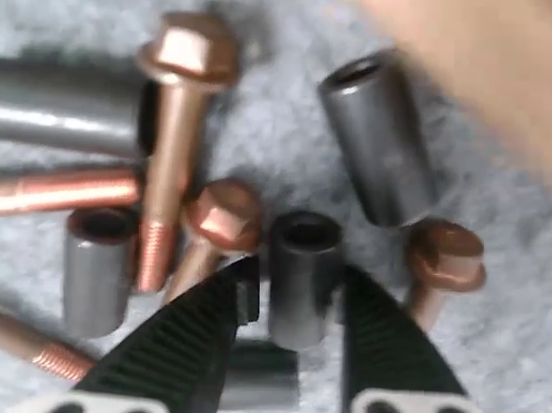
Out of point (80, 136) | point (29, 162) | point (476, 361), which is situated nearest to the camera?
point (80, 136)

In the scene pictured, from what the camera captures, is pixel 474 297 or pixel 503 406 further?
pixel 503 406

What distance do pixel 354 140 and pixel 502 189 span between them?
0.05 metres

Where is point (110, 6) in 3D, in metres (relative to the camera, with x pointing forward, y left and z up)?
(0.090, 0.035, 0.042)

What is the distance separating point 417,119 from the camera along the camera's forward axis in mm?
85

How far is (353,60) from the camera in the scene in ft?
0.30

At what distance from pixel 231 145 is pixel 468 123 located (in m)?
0.06

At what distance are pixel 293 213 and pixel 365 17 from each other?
0.05 m

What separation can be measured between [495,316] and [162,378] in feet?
0.32

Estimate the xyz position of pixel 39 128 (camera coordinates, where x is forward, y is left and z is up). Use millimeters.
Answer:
(87, 48, 16)

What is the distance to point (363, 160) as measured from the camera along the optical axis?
0.09m

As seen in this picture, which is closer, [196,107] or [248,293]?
[196,107]

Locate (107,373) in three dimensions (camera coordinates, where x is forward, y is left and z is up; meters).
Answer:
(0.085, 0.033, -0.033)

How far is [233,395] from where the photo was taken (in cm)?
13.3

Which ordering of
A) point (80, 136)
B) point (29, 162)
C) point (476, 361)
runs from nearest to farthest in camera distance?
point (80, 136) < point (29, 162) < point (476, 361)

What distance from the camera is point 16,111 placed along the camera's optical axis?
86mm

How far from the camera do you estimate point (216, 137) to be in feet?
0.34

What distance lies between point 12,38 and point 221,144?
2.02 inches

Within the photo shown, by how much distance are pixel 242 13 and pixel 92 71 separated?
0.03m

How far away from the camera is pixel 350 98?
8.0 cm

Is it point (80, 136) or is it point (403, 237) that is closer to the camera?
point (80, 136)

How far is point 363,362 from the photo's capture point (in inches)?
3.43

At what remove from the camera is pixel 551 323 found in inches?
5.01
